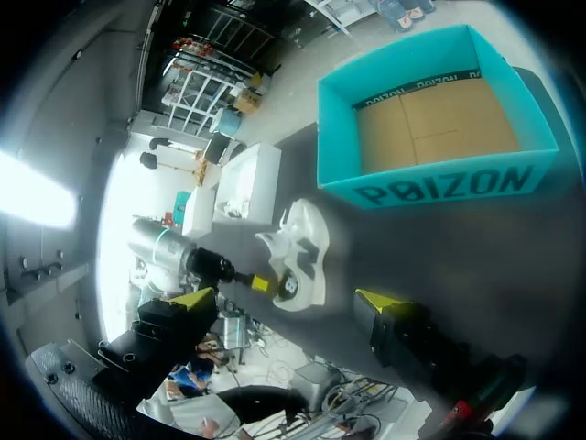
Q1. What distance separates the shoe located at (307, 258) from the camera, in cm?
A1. around 44.6cm

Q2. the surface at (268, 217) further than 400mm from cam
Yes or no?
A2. yes

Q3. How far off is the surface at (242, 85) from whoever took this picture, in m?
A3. around 2.697m

